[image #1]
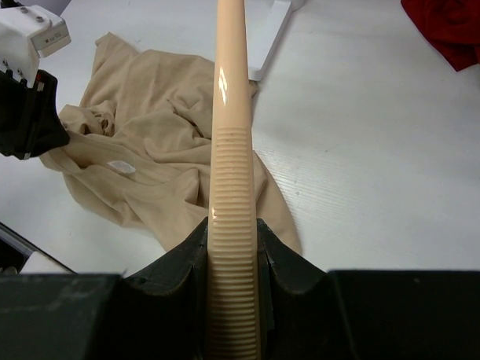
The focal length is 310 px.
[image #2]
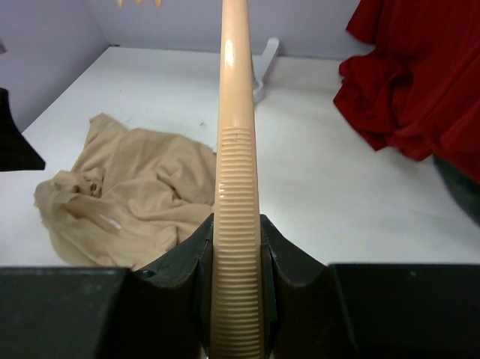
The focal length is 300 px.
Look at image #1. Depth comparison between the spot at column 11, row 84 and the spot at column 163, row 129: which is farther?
The spot at column 163, row 129 is the farther one.
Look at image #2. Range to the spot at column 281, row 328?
Depth: 0.072 m.
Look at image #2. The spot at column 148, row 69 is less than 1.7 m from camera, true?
Yes
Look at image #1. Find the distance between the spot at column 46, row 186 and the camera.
I'd say 0.523 m.
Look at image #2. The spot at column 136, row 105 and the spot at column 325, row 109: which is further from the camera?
My answer is the spot at column 136, row 105.
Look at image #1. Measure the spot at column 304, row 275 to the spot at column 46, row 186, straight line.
About 0.566 m, straight-line.
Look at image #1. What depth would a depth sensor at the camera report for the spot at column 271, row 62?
0.488 m.
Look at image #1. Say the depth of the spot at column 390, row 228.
Roughly 0.348 m from the viewpoint.
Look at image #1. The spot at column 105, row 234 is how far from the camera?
Its depth is about 0.451 m.
